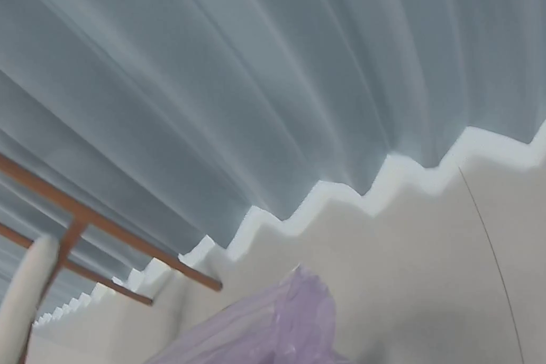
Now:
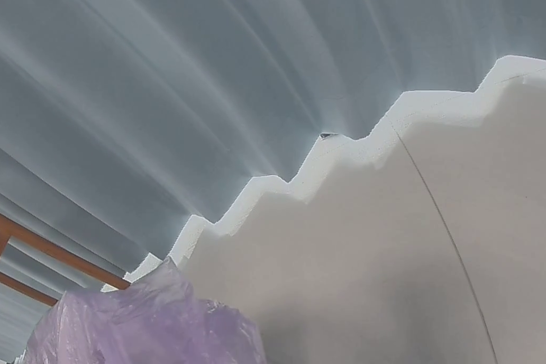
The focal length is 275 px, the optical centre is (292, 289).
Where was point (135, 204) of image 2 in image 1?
[204, 194]
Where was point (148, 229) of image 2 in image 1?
[213, 218]
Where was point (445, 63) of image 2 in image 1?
[510, 115]
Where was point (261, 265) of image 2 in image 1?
[338, 270]
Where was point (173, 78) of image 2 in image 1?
[267, 84]
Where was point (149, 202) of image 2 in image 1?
[216, 193]
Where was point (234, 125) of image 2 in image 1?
[324, 142]
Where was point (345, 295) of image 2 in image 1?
[420, 308]
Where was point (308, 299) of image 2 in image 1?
[387, 307]
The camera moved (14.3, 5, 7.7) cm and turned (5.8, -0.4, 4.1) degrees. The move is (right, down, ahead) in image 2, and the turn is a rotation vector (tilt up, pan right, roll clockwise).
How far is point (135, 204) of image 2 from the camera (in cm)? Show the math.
In image 1: (204, 194)
Lens distortion: too large to triangulate
Depth: about 57.3 cm
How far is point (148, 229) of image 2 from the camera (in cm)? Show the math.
In image 1: (213, 218)
Lens distortion: too large to triangulate
Depth: about 61.5 cm
